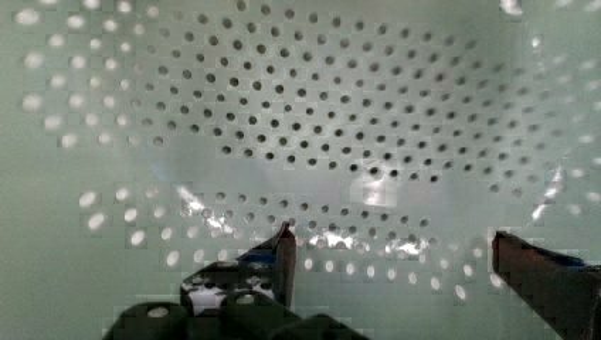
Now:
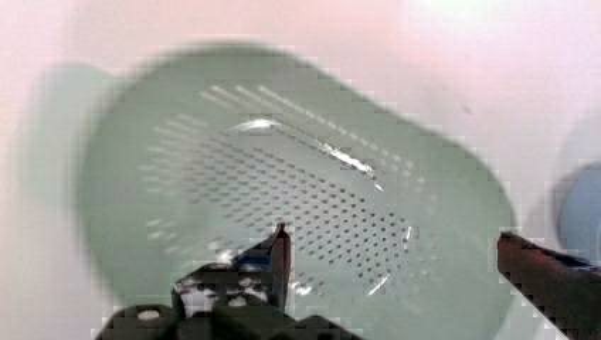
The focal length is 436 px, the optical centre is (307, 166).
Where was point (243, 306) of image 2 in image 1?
on the gripper
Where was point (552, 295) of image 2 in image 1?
on the gripper
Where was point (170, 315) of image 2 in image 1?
on the gripper
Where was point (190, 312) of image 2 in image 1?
on the gripper
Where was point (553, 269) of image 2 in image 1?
on the gripper
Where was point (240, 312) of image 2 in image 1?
on the gripper
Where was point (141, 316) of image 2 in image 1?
on the gripper
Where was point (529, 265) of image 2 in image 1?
on the gripper
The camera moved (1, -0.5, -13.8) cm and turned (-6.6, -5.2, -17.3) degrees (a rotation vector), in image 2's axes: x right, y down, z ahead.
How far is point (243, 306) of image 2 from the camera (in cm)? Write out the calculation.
Same point in image 1: it moves with the camera, so can't triangulate
Depth ≈ 10.0 cm
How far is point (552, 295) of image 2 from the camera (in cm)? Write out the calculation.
Same point in image 1: it moves with the camera, so can't triangulate
Depth ≈ 13.6 cm
